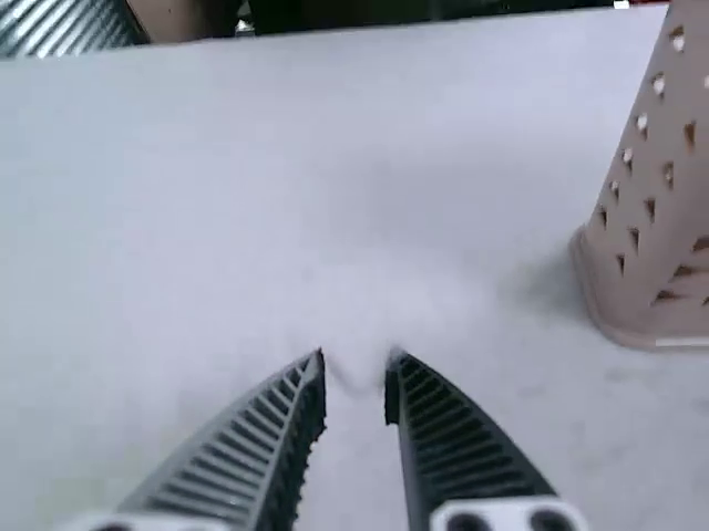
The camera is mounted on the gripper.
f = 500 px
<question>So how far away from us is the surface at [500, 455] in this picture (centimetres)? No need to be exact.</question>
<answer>Somewhere near 9 centimetres.</answer>
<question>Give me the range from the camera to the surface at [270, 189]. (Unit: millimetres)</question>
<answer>That's 280 millimetres.</answer>
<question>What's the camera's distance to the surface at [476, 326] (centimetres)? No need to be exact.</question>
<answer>I'd say 23 centimetres.</answer>
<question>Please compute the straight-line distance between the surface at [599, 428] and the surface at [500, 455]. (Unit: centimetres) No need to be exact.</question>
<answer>Around 13 centimetres, point to point.</answer>
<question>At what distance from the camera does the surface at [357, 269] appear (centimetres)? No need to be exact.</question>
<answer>25 centimetres, roughly.</answer>
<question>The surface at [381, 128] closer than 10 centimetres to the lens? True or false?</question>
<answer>false</answer>
